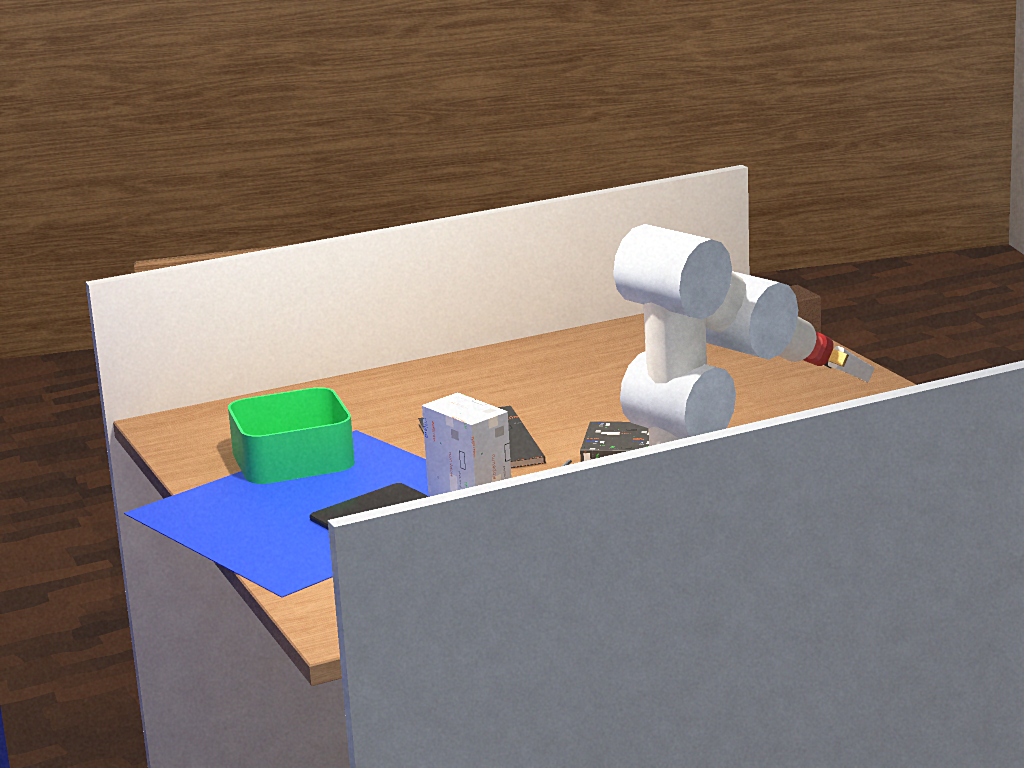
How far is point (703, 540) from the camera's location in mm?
2484

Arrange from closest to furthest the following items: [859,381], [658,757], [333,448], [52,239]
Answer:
[658,757] → [333,448] → [859,381] → [52,239]

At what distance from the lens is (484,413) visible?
276.7cm

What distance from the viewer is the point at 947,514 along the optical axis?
2626 millimetres

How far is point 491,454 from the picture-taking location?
277.0cm

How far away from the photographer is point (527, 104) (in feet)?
20.479

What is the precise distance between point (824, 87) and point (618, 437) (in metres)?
3.641

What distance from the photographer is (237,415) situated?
312.6 centimetres

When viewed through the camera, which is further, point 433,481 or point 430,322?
point 430,322

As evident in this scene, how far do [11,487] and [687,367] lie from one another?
303.5 centimetres

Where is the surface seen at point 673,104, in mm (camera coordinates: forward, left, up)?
(6329, -471, 815)

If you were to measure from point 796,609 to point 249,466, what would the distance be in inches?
33.16

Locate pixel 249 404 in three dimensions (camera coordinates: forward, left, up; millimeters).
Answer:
(3131, 379, -30)

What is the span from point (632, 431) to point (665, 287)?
44.1cm

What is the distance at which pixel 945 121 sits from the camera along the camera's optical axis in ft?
21.382

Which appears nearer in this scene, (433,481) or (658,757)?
(658,757)

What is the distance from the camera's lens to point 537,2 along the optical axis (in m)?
6.145

